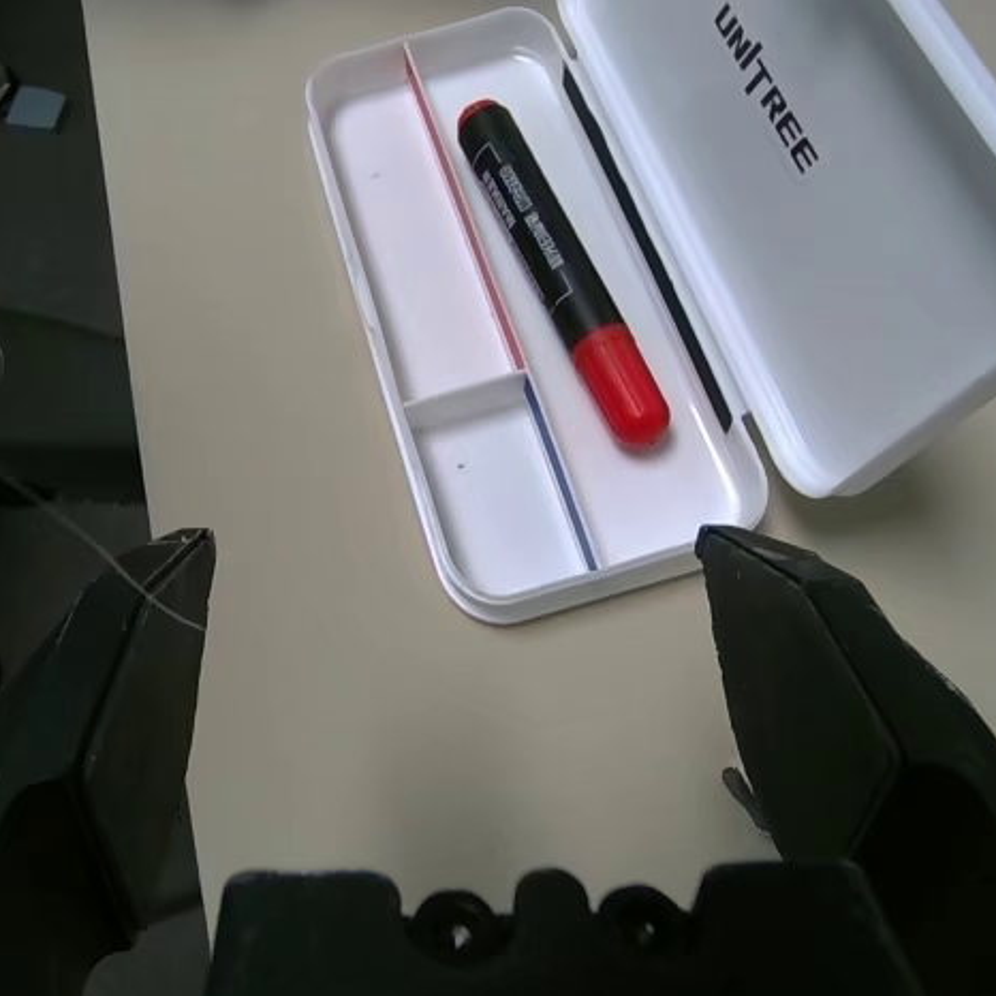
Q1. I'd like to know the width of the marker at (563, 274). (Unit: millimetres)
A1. The marker at (563, 274): about 17 mm.

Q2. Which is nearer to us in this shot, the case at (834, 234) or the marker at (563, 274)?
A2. It looks like the case is nearer.

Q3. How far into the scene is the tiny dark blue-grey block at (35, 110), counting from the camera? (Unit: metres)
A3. Its depth is about 1.271 m.

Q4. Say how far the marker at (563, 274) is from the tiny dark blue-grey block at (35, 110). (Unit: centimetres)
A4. I'd say 130.8 cm.

